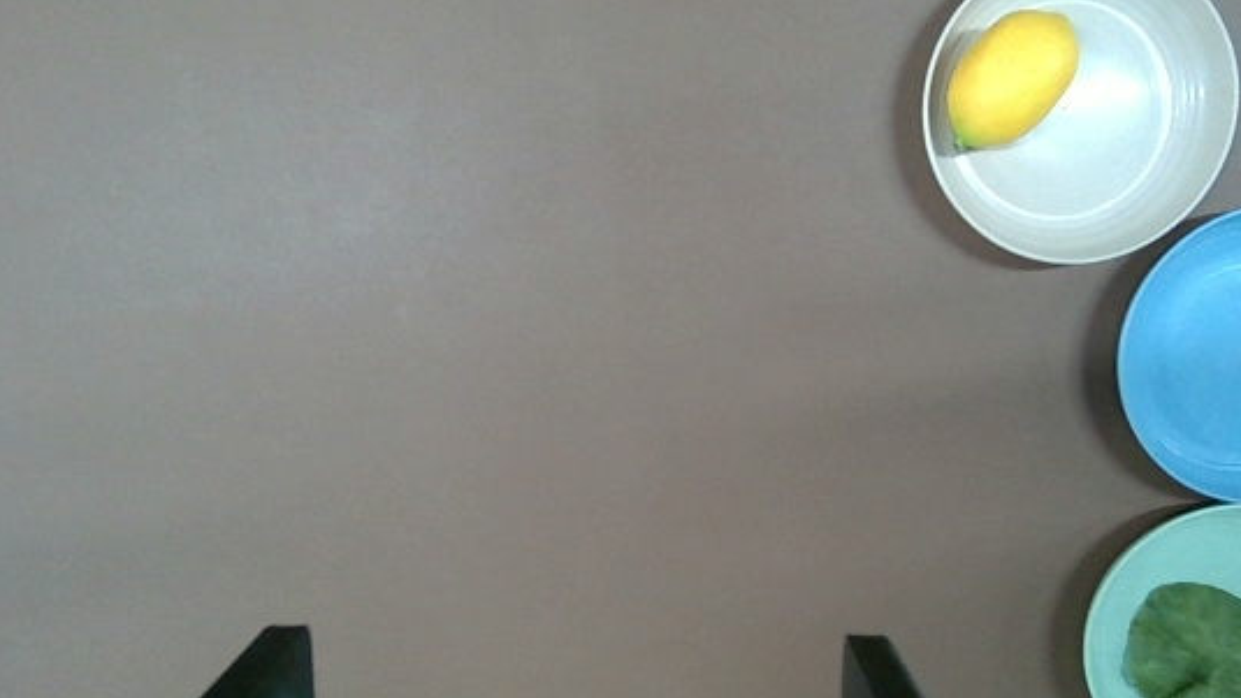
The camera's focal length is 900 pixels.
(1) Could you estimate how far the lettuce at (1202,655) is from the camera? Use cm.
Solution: Estimated at 60.2 centimetres.
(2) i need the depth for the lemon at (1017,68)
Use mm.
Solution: Somewhere near 522 millimetres.
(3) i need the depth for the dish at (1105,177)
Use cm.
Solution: Roughly 58.1 centimetres from the viewpoint.
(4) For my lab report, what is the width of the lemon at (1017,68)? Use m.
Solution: Somewhere near 0.061 metres.
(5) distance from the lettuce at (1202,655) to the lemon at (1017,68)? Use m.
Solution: Close to 0.413 metres.
